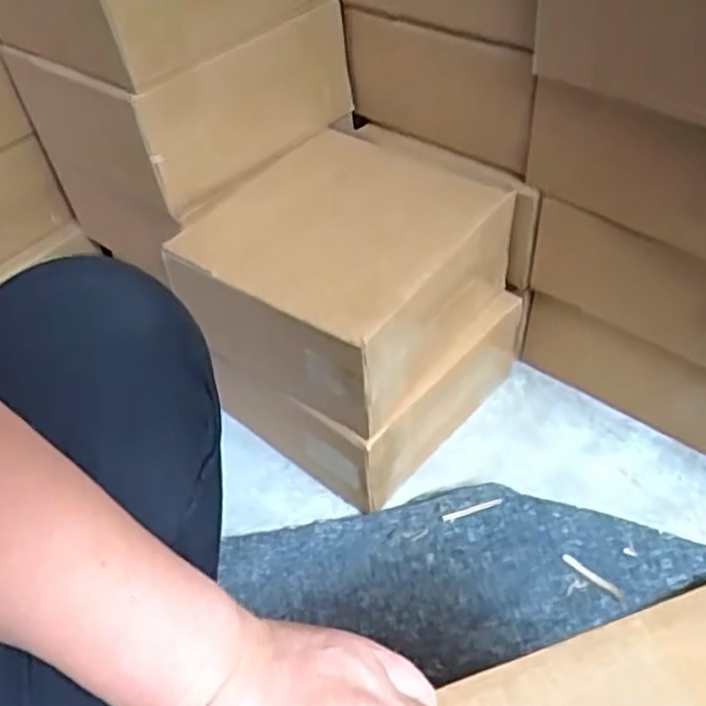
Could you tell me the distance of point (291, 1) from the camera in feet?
2.328

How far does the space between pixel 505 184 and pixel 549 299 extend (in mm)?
162

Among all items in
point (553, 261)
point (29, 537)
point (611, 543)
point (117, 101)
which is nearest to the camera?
point (29, 537)

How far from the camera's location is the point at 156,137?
0.661m

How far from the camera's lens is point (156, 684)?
11.80 inches

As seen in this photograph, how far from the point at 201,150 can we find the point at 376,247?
0.182 m

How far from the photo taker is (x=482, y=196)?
697mm

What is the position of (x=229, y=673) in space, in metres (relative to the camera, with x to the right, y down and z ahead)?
(-0.052, 0.134, 0.317)

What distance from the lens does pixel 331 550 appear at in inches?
29.00

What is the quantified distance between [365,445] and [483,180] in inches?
10.95

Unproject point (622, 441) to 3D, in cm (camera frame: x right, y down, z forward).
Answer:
(29.2, 9.6, 82.1)

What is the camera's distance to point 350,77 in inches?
30.64

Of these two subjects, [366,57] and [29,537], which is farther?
[366,57]

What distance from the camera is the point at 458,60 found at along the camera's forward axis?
2.255ft

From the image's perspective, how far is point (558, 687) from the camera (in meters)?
0.393

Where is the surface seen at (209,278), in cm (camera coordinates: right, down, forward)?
(-12.6, -6.5, 66.1)

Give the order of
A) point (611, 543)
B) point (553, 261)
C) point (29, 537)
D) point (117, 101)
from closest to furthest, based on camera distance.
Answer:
point (29, 537), point (117, 101), point (611, 543), point (553, 261)

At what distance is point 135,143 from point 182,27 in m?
0.106

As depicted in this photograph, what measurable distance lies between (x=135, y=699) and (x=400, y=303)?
0.385m

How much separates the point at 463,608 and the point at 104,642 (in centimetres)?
47.1

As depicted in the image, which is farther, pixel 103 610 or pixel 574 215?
pixel 574 215

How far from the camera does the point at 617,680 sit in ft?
1.292

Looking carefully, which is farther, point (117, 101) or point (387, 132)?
point (387, 132)
